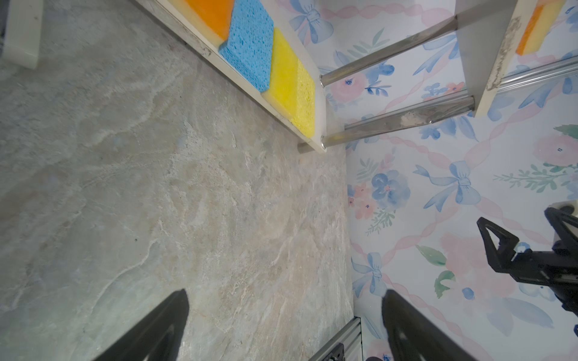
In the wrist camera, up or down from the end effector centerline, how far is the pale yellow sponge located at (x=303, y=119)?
0.023 m up

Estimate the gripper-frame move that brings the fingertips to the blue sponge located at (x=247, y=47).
0.043 m to the left, 0.120 m up and 0.247 m forward

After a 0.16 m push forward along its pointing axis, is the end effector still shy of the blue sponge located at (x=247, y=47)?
yes

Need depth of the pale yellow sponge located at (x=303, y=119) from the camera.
about 0.370 m

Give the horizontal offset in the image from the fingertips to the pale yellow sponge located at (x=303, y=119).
0.040 m to the right

